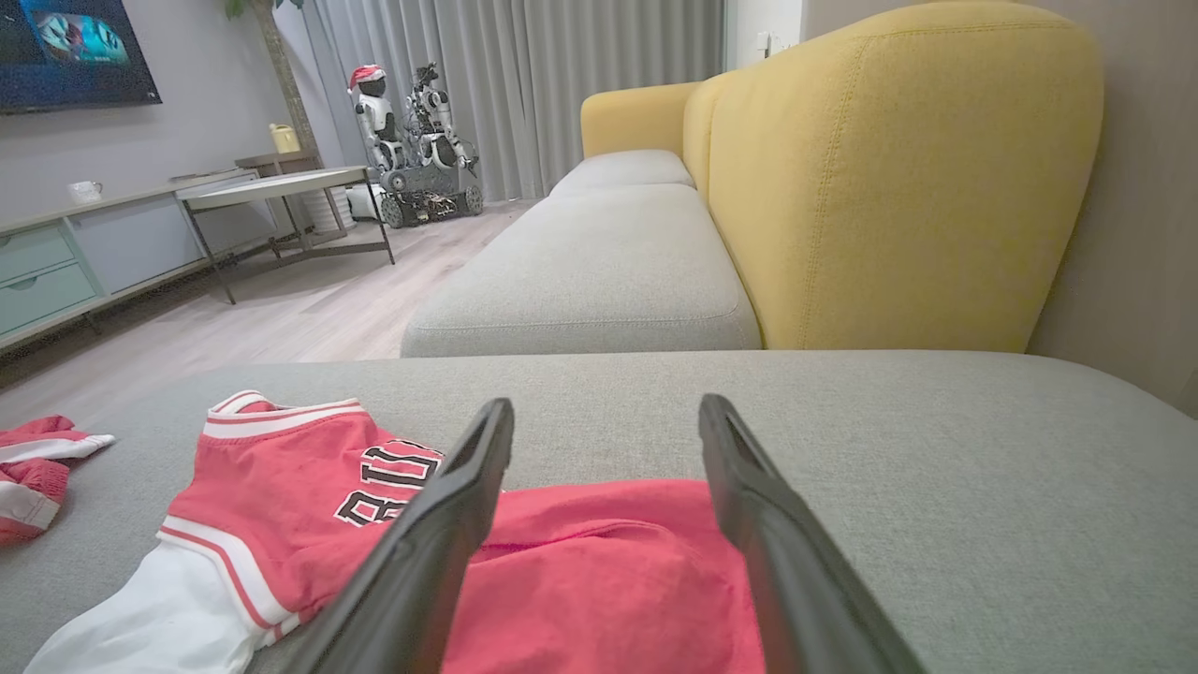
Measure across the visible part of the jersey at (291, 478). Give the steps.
Actual size ≈ 13.9 cm
Endpoints: (219, 569), (355, 400)
Size in the image = √((355 − 219)² + (569 − 400)²) = 217 px
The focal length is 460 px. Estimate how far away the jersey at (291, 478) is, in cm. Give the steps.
Distance from the camera = focal length × actual size / size in the image = 460 × 13.9 / 217 = 29.5 cm
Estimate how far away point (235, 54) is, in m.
2.623
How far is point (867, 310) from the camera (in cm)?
55.7
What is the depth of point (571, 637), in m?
0.190
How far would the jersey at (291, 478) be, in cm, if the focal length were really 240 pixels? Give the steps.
Distance from the camera = focal length × actual size / size in the image = 240 × 13.9 / 217 = 15.4 cm
